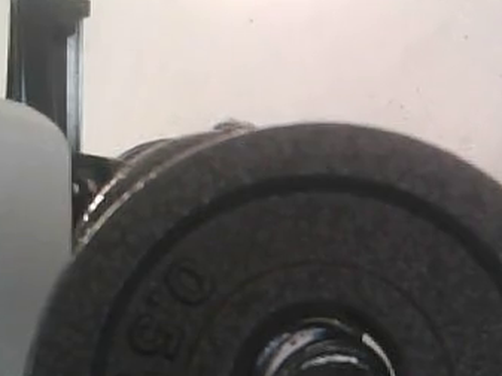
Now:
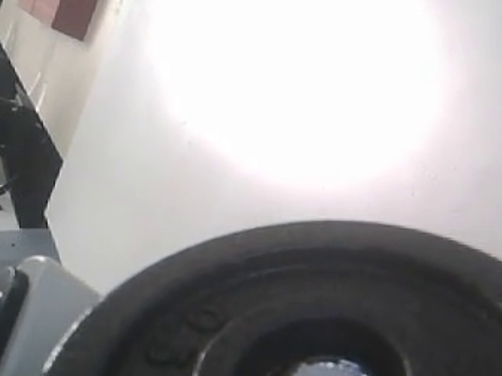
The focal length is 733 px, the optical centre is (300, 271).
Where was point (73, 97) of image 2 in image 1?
out of view
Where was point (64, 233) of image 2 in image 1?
out of view
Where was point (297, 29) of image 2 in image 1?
out of view
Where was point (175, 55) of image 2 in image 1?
out of view
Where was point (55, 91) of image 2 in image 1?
out of view
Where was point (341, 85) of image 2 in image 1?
out of view
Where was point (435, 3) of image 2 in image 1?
out of view
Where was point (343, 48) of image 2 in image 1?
out of view
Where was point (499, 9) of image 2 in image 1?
out of view
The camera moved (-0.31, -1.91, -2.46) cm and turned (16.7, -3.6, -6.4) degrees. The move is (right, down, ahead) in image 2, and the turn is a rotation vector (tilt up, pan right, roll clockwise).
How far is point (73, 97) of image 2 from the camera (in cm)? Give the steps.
Same point in image 1: out of view, so can't triangulate
Estimated depth: about 114.0 cm
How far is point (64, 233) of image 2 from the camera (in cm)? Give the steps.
Same point in image 1: out of view, so can't triangulate
Estimated depth: about 93.4 cm
